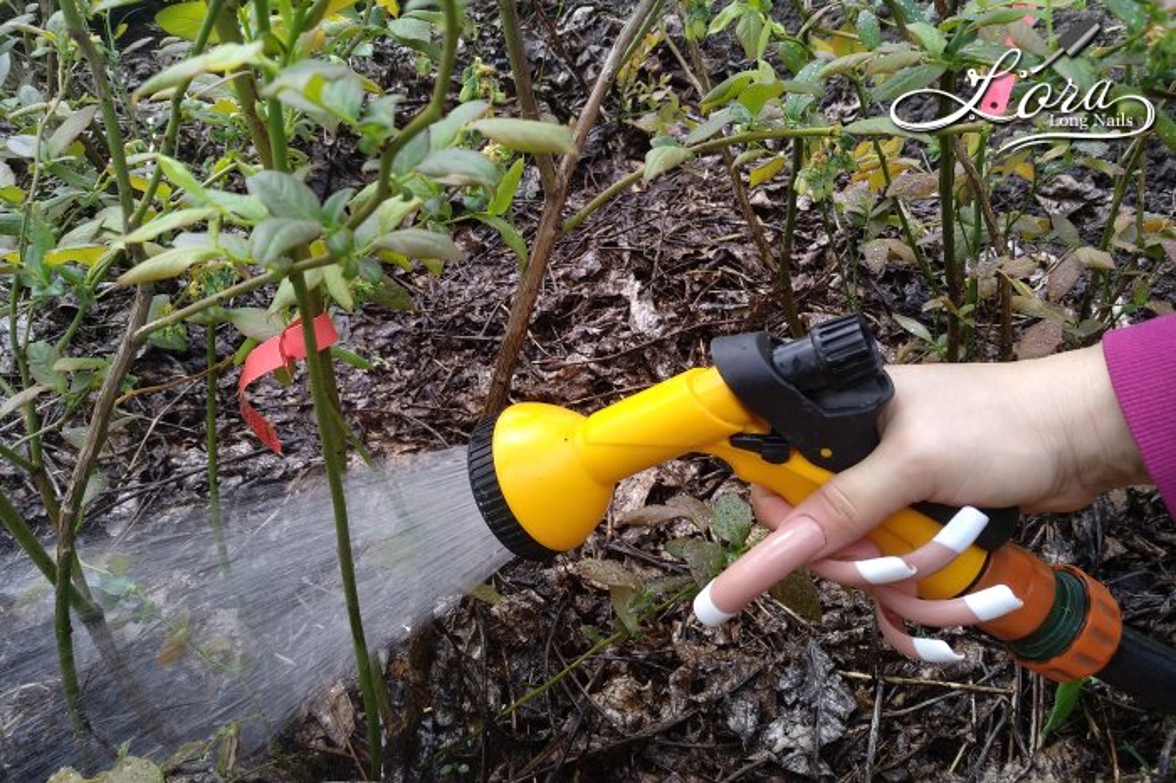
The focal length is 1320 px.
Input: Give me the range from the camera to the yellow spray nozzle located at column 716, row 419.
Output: Somewhere near 467 millimetres.
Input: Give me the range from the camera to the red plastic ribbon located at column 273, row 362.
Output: Somewhere near 478 millimetres.
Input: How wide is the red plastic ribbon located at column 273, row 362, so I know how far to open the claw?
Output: About 17 millimetres across.
